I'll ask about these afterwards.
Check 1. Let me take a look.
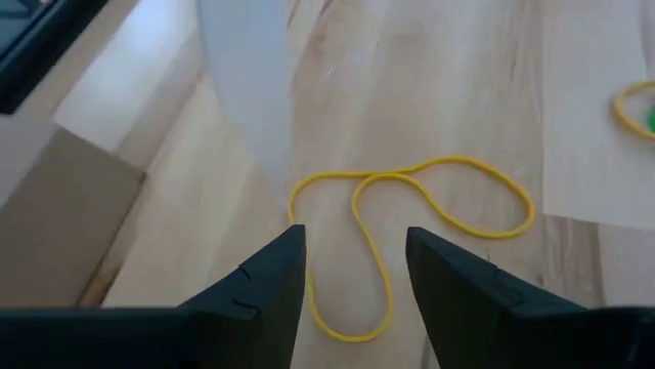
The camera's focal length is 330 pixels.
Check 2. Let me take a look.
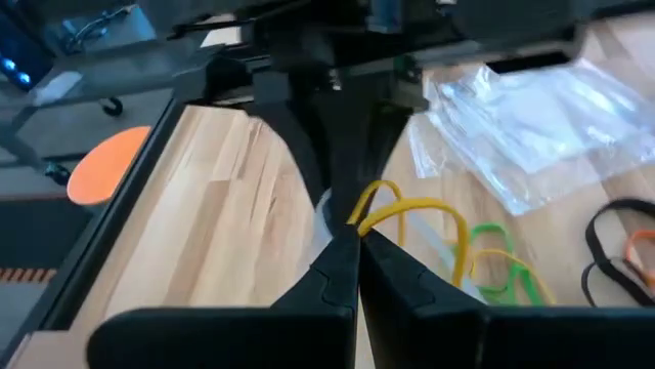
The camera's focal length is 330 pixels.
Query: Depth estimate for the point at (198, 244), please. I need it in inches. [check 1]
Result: 6.0
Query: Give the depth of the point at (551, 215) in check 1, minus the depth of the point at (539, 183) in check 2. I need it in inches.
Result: -6.4
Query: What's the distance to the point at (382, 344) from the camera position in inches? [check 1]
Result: 4.8
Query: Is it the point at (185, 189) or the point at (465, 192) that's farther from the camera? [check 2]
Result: point at (185, 189)
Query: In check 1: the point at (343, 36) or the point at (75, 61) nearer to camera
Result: point at (343, 36)
